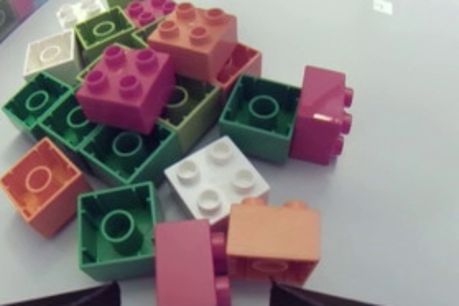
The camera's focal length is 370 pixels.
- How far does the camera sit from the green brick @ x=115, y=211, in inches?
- 5.7 in
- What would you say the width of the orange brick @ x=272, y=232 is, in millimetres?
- 31 mm
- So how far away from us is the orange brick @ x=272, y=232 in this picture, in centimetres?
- 12.2 cm
